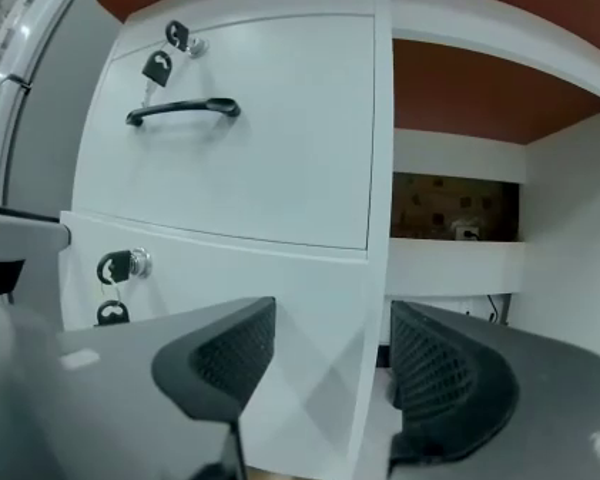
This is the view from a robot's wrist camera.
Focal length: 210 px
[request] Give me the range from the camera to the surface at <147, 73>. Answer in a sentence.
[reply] The surface at <147, 73> appears at a camera distance of 103 millimeters.
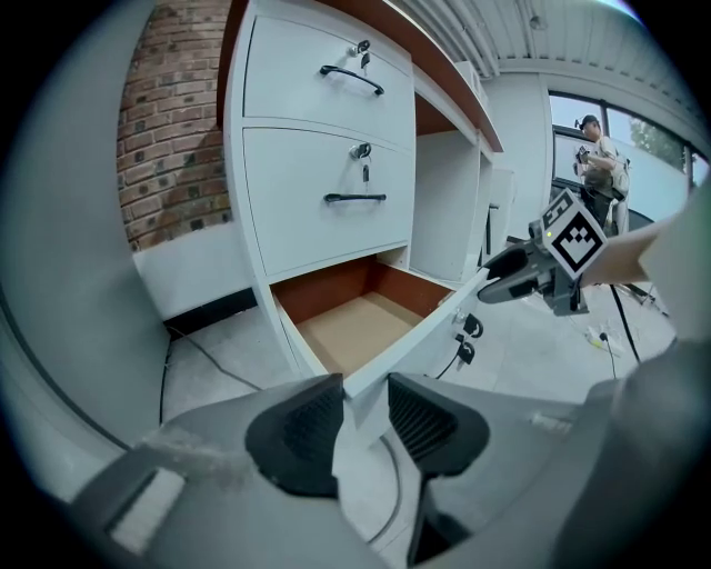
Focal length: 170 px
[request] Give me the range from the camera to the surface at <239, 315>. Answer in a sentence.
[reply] The surface at <239, 315> appears at a camera distance of 578 millimeters.
